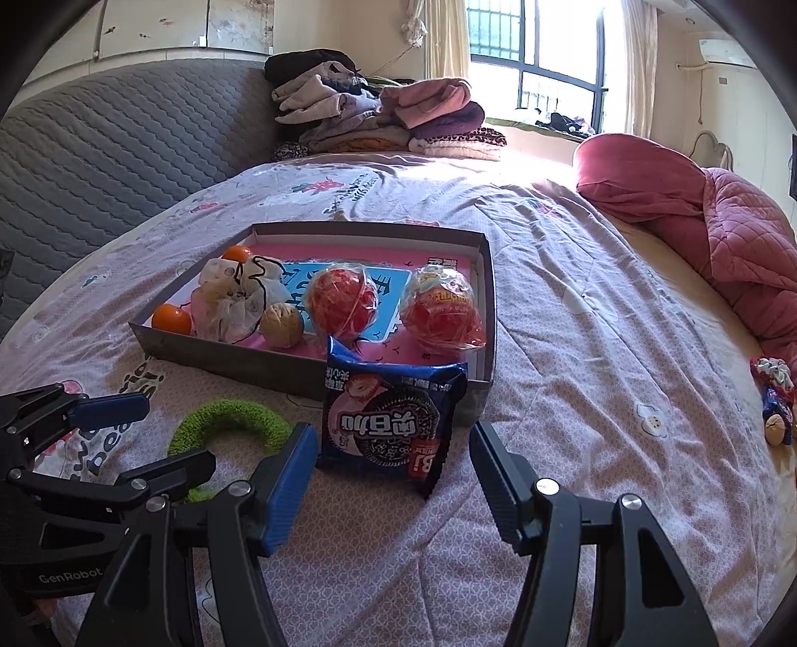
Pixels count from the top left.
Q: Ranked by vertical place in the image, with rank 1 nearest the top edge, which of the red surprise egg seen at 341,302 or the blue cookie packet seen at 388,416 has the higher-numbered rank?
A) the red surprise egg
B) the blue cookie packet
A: B) the blue cookie packet
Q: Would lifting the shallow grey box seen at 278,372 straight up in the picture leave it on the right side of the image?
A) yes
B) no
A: B) no
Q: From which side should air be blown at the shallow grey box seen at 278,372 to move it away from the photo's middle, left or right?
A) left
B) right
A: B) right
